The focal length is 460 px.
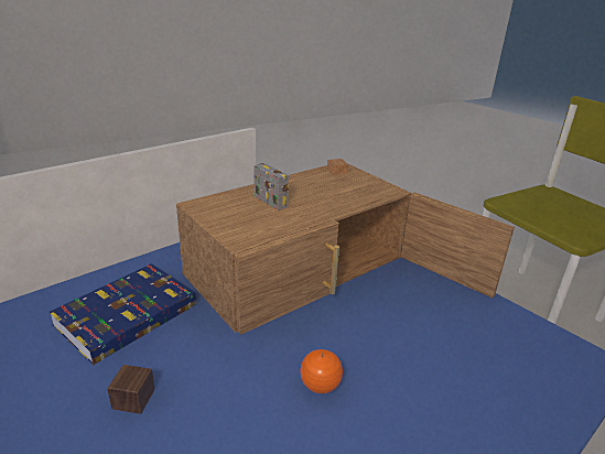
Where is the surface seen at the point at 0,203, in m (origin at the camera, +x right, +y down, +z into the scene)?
(-0.779, -0.061, 1.181)

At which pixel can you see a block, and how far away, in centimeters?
(131,389), 71.7 centimeters

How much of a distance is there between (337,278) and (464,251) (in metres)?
0.294

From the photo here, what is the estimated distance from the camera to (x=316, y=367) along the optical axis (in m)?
0.758

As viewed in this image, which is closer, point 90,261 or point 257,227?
point 257,227

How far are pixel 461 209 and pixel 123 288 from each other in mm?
748

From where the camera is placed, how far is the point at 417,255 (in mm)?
1134

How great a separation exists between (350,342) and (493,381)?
0.857 feet

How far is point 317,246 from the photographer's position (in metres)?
0.933

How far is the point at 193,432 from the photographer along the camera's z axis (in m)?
0.714

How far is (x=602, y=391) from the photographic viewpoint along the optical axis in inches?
32.18

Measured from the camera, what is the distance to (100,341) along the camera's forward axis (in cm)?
82.9

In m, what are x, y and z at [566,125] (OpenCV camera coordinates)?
(1.084, -0.417, 1.865)

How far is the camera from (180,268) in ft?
3.584

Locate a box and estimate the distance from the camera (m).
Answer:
(271, 185), 0.969 m

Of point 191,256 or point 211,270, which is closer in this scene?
point 211,270

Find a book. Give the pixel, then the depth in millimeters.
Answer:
(121,312), 899 millimeters

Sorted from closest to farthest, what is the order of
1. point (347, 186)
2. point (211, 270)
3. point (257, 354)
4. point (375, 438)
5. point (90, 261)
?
point (375, 438)
point (257, 354)
point (211, 270)
point (347, 186)
point (90, 261)

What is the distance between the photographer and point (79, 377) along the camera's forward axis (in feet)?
2.615

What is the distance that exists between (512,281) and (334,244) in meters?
1.531
